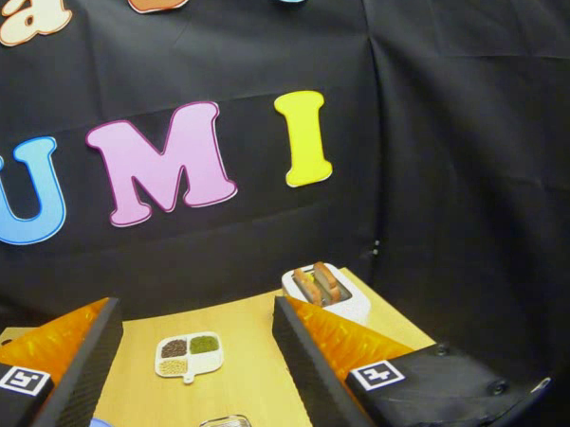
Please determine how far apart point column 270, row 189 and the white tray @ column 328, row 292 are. 430 mm.
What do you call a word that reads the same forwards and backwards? A word that reads the same both ways is called a palindrome.
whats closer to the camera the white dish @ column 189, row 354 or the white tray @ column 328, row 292 The white tray.
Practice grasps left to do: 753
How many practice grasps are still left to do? There are 753 practice grasps left to do.
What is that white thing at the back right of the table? A toaster with bread in it
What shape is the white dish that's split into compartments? Square with rounded corners
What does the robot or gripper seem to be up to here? It seems to be holding its open jaws over a table of kitchen items, perhaps about to pick something up.
